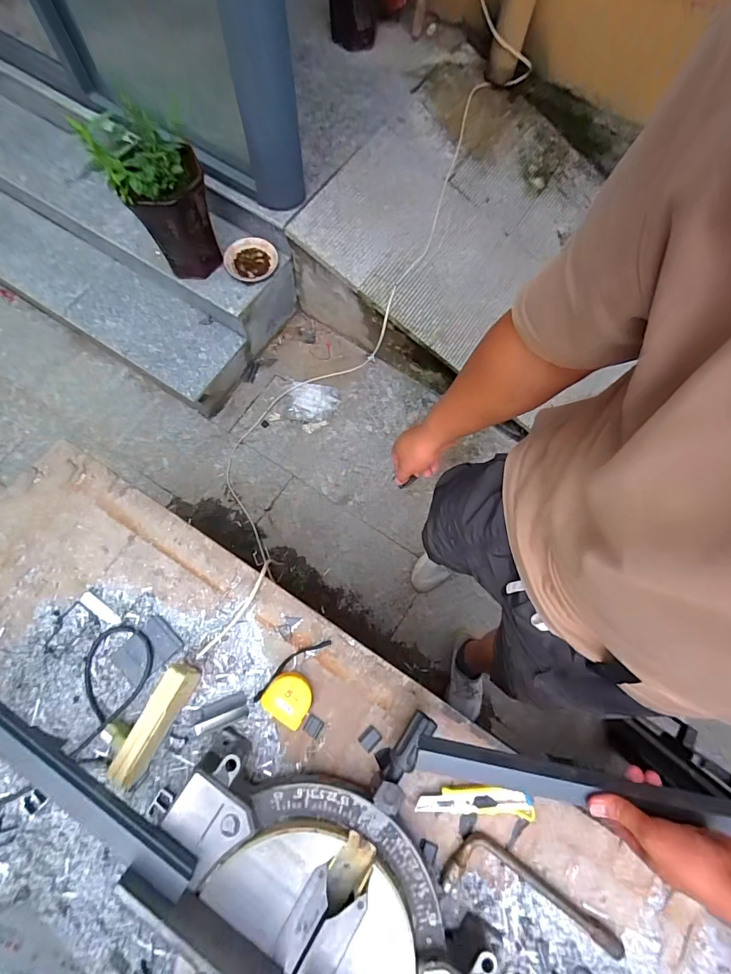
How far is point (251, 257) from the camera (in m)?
1.50
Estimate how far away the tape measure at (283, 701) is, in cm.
64.1
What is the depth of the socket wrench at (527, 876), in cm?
59.1
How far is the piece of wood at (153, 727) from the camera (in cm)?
61.5
